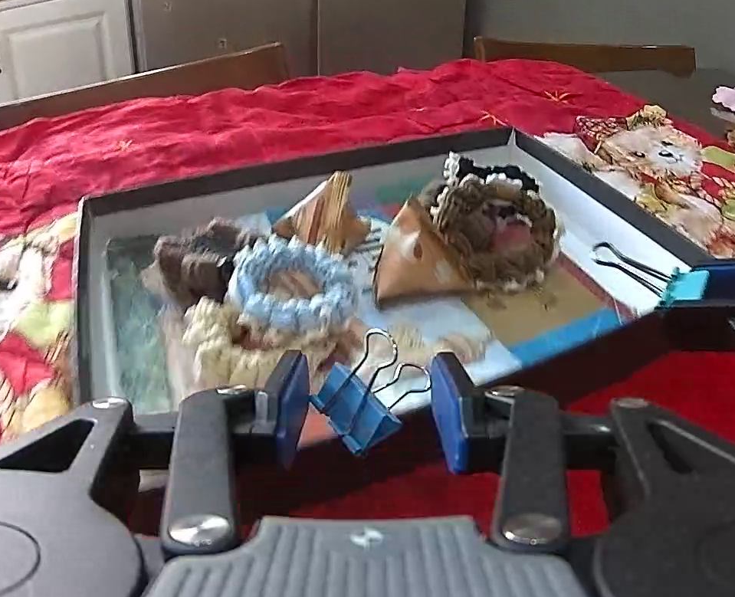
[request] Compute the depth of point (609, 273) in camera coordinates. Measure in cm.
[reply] Approx. 32.5 cm.
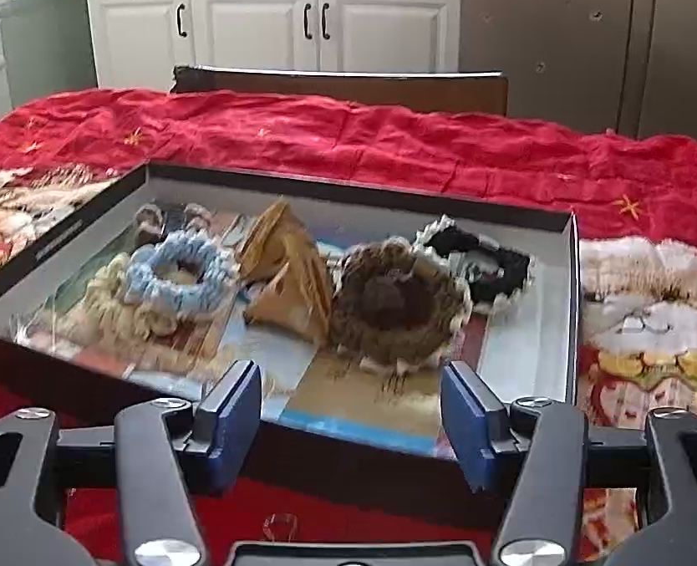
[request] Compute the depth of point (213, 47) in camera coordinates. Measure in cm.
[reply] Approx. 190.3 cm.
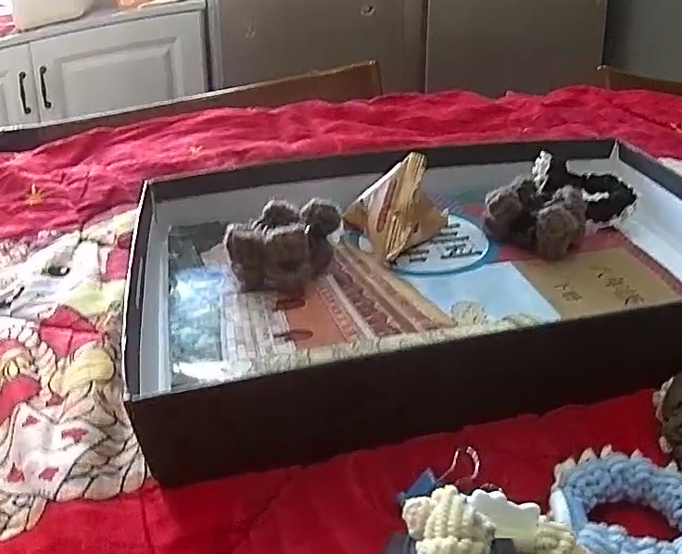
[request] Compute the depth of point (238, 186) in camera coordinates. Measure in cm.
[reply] Approx. 41.6 cm.
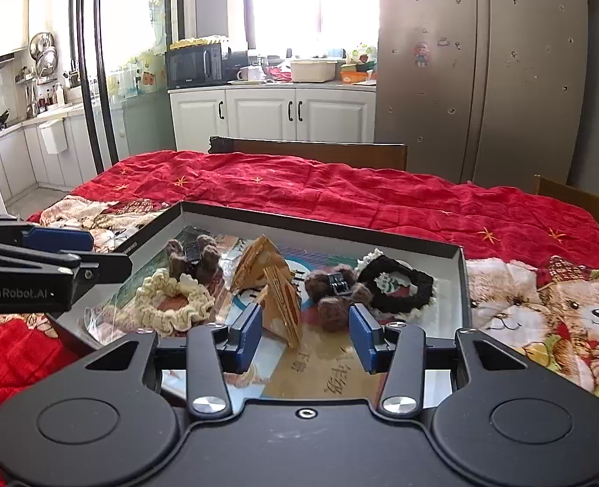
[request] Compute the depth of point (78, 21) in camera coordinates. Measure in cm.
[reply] Approx. 112.2 cm.
